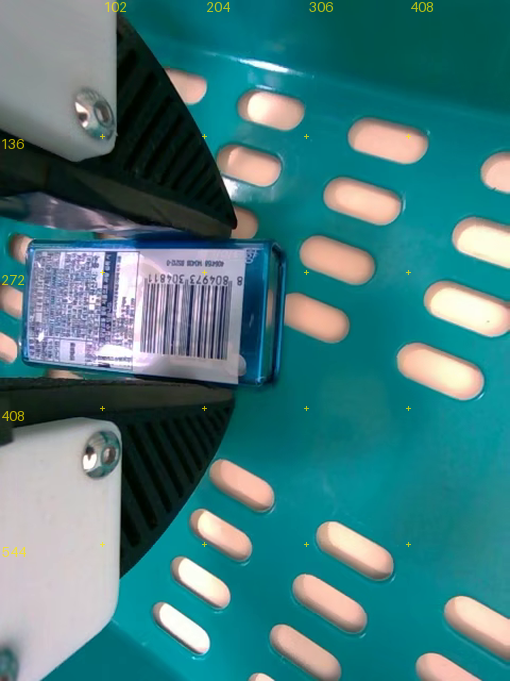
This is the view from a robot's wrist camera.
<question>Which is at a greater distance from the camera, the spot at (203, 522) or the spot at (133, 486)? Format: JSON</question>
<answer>{"value": "spot at (203, 522)"}</answer>
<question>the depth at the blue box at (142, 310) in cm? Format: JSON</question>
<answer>{"value_cm": 11.7}</answer>
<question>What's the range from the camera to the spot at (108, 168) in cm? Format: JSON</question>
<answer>{"value_cm": 7.5}</answer>
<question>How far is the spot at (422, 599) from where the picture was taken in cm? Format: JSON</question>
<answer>{"value_cm": 11.2}</answer>
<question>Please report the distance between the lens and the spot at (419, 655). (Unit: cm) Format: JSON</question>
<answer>{"value_cm": 11.2}</answer>
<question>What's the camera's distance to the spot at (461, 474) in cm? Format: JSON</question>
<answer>{"value_cm": 10.9}</answer>
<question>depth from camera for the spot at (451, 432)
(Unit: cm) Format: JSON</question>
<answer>{"value_cm": 11.0}</answer>
